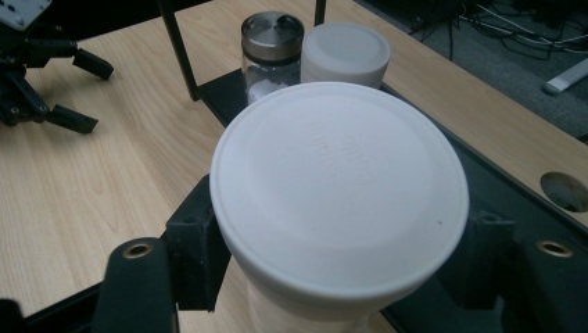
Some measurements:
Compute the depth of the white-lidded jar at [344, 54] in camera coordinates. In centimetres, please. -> 18.3 cm
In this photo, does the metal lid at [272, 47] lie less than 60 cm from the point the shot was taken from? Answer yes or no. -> yes
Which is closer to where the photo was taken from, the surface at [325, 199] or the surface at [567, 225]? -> the surface at [325, 199]
